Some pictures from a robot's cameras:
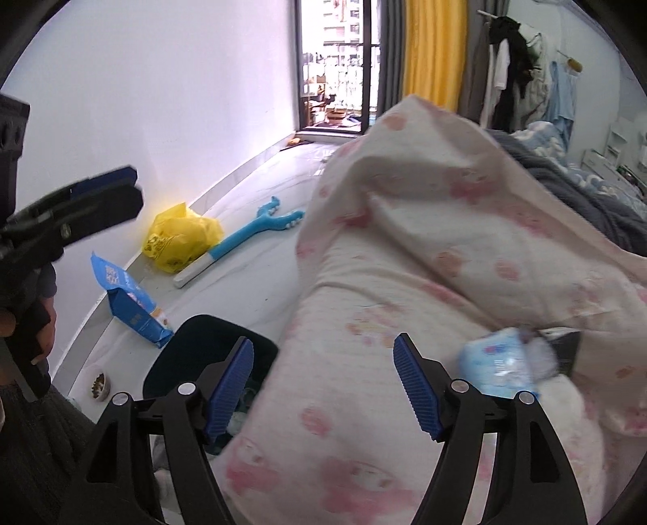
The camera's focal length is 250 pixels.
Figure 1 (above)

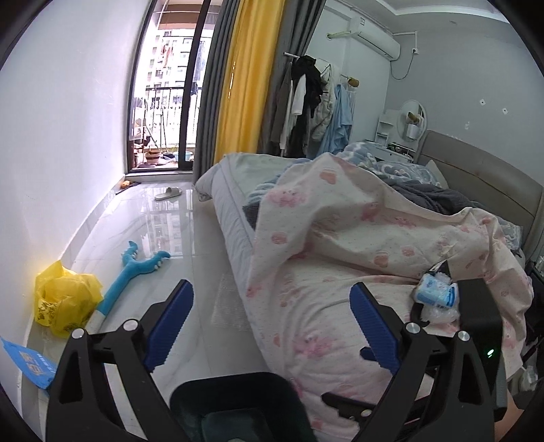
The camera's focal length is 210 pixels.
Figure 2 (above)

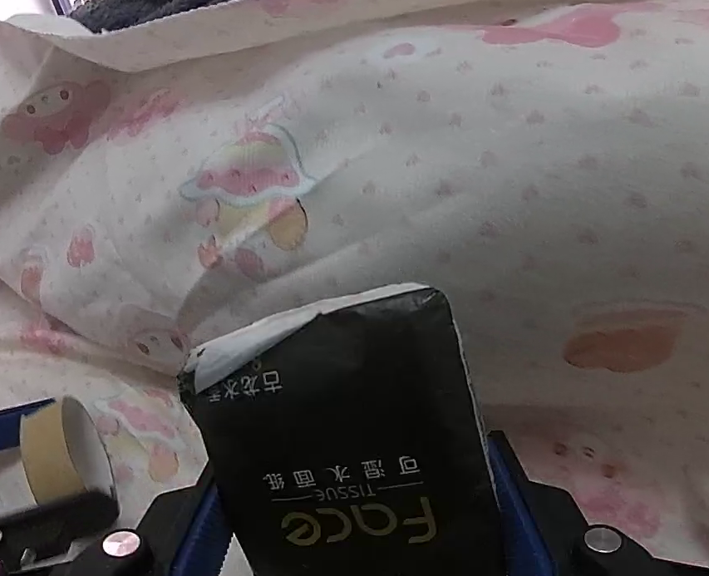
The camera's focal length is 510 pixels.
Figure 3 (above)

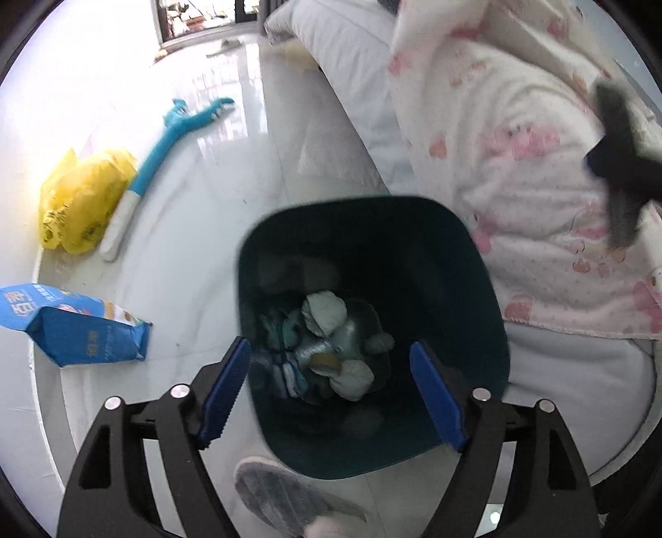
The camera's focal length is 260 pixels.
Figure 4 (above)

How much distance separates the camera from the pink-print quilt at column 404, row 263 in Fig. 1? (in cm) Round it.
28 centimetres from the camera.
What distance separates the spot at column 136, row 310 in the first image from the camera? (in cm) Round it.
55 centimetres, roughly.
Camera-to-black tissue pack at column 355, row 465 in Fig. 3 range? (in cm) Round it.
About 9 centimetres.
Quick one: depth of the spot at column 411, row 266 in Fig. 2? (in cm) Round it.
Looks like 33 centimetres.
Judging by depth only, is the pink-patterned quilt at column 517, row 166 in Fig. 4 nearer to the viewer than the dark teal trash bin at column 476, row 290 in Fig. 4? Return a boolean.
True
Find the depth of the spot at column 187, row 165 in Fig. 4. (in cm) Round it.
Approximately 57 centimetres.
